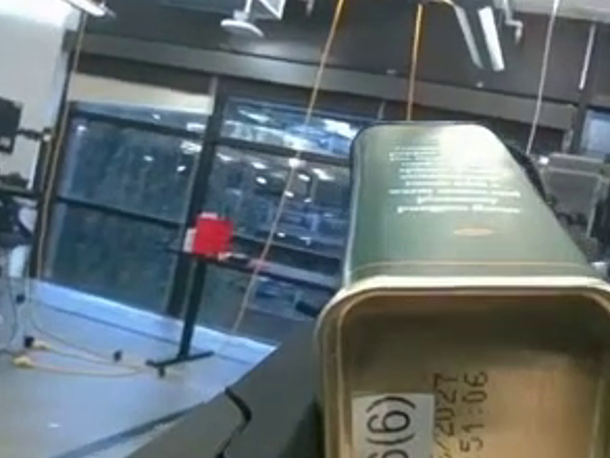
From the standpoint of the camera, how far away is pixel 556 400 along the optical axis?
0.224 ft

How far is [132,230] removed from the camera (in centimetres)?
512.2

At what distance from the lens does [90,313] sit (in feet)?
17.231

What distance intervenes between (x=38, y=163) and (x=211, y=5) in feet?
5.374

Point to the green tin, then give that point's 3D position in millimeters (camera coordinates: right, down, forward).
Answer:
(454, 288), at (15, 6, 66)

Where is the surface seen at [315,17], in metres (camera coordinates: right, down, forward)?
(0.079, -1.430, 4.568)

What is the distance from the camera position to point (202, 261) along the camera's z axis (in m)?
4.834

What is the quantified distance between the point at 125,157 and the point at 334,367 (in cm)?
526.8

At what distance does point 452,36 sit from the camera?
4094 millimetres

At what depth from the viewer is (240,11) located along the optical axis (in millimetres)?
4548

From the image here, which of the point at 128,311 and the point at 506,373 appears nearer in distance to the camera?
the point at 506,373

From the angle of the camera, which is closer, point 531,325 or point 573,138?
point 531,325

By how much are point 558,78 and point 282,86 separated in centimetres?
185.5

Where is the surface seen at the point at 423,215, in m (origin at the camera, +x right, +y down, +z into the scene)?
(0.015, -0.002, 0.082)

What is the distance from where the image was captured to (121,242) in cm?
515.4

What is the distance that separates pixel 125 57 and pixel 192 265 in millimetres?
1627

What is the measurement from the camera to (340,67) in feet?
14.792

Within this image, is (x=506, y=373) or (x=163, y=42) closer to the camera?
(x=506, y=373)
